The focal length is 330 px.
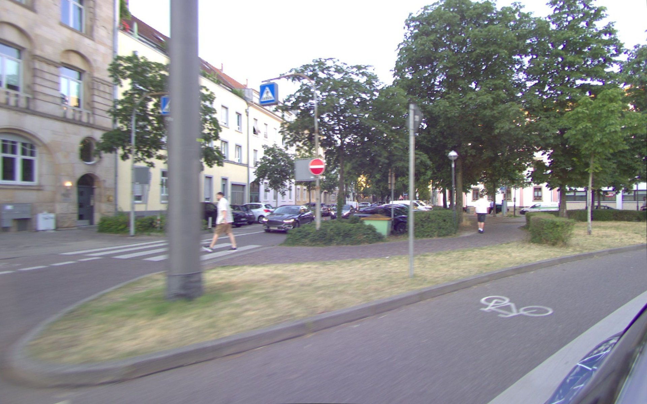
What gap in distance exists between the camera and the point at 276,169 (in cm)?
2801

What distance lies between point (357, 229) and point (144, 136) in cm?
1329

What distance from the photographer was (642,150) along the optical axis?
20.2 meters

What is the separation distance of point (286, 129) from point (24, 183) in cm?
1292

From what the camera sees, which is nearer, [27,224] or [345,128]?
[345,128]

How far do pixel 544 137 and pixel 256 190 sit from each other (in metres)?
27.7

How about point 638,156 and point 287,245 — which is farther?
point 638,156

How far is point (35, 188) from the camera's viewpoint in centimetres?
1622

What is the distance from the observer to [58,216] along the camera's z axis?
1707 centimetres

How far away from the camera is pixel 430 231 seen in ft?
44.3

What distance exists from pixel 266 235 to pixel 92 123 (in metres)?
12.1

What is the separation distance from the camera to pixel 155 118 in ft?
53.7

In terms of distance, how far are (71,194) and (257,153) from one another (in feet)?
70.6

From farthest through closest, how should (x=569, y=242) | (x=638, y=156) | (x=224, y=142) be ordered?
(x=224, y=142) > (x=638, y=156) > (x=569, y=242)

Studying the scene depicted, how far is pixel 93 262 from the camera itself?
8451 mm

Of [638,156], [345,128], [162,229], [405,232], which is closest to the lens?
[345,128]

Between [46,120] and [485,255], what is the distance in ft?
66.1

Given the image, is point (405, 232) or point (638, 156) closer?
point (405, 232)

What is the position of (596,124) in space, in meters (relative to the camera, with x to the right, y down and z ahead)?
(10.82, -2.78, 13.03)

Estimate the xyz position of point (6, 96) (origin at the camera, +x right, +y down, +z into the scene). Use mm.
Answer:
(-14446, -4525, 15464)

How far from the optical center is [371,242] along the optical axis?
12008mm

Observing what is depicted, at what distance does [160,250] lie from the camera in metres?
10.5

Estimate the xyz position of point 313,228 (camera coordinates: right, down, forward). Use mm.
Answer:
(-222, 1118, 12894)
